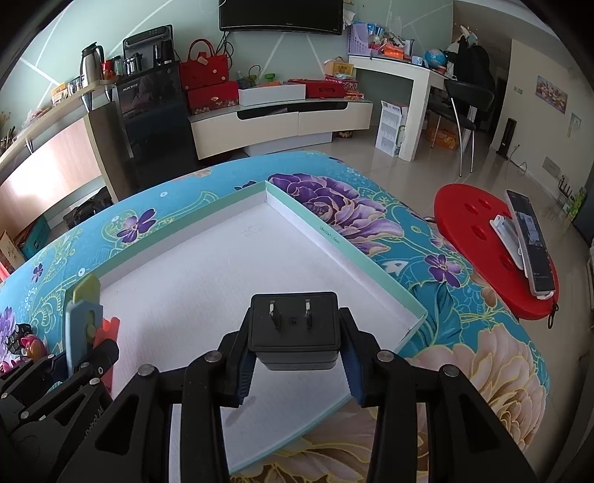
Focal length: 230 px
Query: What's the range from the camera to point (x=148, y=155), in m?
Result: 0.91 meters.
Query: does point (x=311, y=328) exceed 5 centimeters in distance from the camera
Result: Yes.
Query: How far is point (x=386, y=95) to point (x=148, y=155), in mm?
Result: 2098 millimeters.
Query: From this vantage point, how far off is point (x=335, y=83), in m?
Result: 1.29 meters.
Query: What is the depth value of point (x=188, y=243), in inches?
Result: 9 inches.
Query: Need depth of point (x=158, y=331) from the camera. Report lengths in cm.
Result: 17 centimeters.
